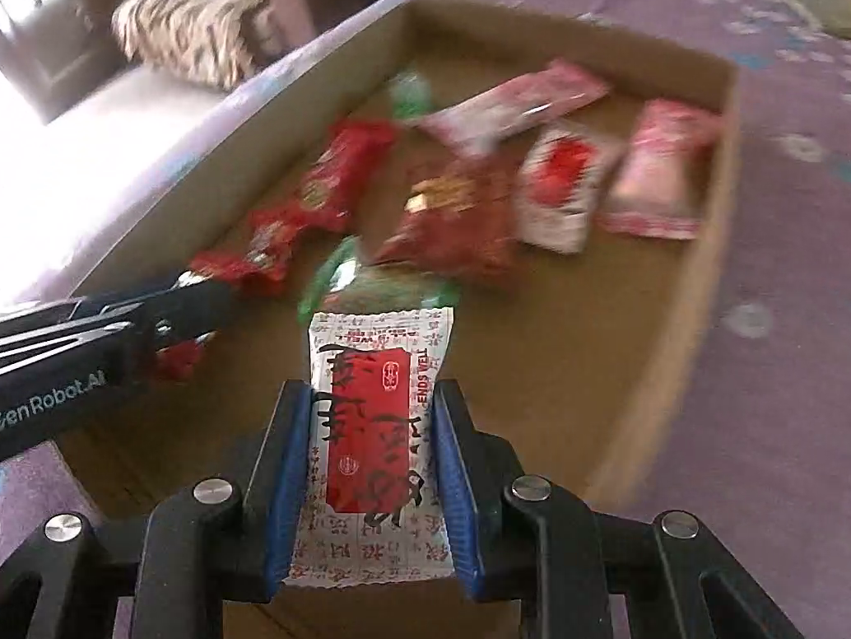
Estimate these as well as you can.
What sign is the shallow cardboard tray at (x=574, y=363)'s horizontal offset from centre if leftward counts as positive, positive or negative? negative
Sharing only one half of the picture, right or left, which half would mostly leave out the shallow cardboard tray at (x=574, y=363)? left
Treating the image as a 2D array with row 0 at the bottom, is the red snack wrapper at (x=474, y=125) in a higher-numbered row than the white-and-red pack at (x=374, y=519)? yes
